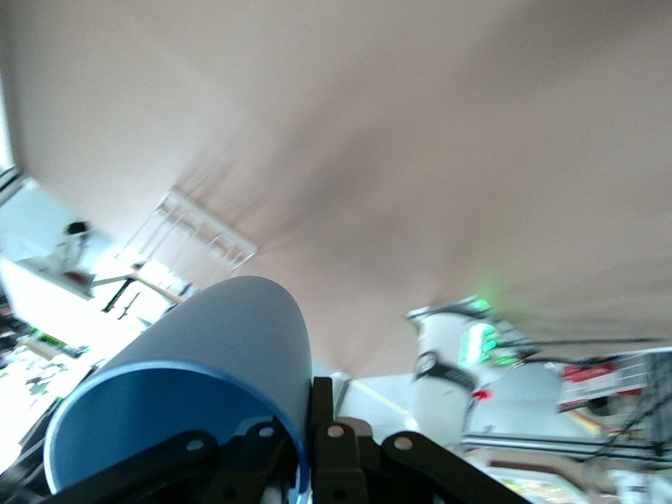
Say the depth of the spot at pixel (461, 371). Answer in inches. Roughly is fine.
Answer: 30 inches
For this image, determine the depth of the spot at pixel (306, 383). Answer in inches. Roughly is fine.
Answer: 6 inches
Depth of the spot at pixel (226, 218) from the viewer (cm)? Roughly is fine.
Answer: 88 centimeters
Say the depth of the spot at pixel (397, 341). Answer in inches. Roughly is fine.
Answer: 42 inches
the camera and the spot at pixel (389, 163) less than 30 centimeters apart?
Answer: No
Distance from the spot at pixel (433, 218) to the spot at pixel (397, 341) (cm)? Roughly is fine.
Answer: 50 centimeters
